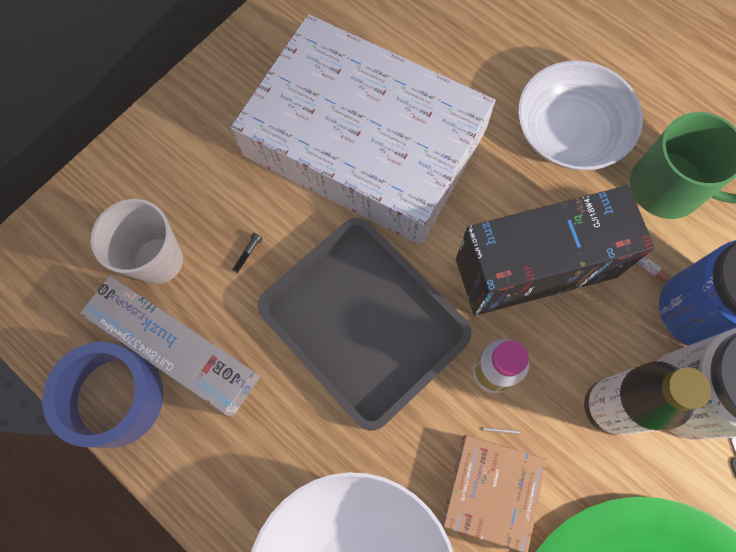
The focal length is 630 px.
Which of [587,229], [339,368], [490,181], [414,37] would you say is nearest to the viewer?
[587,229]

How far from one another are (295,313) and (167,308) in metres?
0.135

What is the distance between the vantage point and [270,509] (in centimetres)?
59.6

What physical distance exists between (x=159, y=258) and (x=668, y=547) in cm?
53.9

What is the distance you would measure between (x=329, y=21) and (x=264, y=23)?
0.258 feet

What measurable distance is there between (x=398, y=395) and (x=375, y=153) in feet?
0.797

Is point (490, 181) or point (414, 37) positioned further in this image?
point (414, 37)

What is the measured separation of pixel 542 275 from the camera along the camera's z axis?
55.5cm

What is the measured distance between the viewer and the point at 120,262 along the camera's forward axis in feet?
2.065

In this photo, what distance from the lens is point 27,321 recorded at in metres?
0.654

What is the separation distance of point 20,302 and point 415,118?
456 mm

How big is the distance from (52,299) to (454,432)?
1.440 ft

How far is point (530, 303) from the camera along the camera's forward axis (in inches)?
25.49

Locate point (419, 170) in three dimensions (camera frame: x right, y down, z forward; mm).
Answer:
(52, -105, 624)

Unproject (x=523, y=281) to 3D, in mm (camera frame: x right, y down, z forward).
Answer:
(137, 5, 554)

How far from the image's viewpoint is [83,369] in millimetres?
619

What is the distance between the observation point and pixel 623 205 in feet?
1.877

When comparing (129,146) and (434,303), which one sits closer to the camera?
(434,303)

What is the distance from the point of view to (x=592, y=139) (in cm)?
69.5

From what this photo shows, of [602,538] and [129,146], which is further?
[129,146]

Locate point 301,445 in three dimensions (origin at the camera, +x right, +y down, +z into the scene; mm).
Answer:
(-65, 166, 612)

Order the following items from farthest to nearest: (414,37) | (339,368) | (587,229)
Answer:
(414,37), (339,368), (587,229)

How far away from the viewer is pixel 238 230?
2.223 feet
